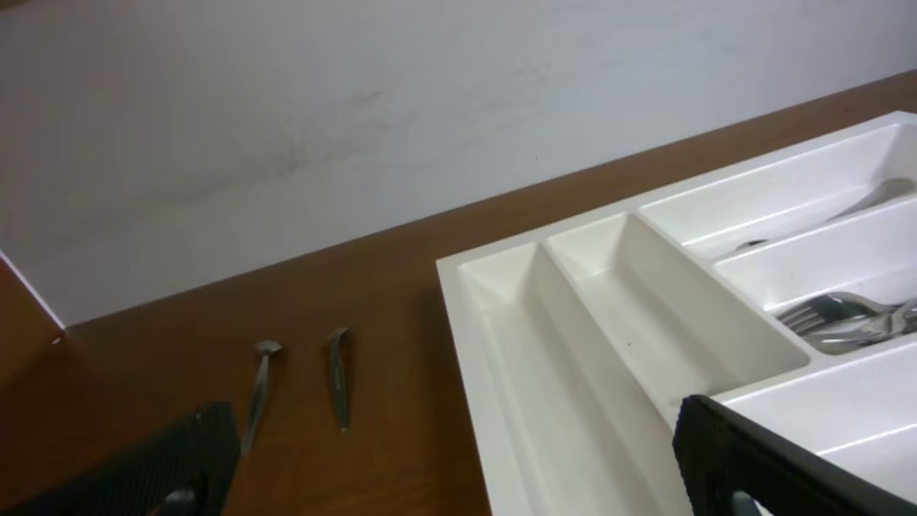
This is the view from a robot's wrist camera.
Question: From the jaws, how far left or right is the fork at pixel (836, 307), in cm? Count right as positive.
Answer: 24.2

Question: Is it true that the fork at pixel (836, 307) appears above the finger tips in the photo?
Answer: yes

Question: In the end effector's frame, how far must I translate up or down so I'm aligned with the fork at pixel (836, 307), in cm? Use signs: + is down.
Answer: 8.6

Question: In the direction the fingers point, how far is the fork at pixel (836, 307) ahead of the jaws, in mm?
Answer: 182

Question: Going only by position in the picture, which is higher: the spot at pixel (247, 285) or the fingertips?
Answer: the spot at pixel (247, 285)

